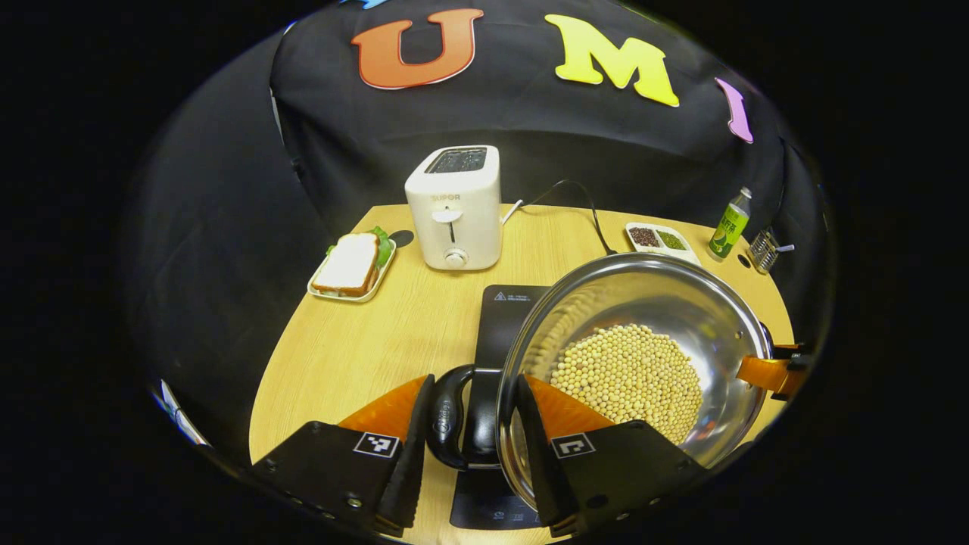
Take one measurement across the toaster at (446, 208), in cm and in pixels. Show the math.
Real size ≈ 11.3 cm
Opposite edges: (410, 211), (501, 206)
Size in the image = √((501 - 410)² + (211 - 206)²) = 91 px
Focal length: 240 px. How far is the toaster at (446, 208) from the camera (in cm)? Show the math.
Depth = focal length × real size / size in the image = 240 × 11.3 / 91 = 29.8 cm
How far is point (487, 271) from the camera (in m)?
0.364
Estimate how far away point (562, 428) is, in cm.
7.6
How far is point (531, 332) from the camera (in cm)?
14.6
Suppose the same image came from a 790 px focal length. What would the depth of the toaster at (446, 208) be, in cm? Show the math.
Depth = focal length × real size / size in the image = 790 × 11.3 / 91 = 98.1 cm
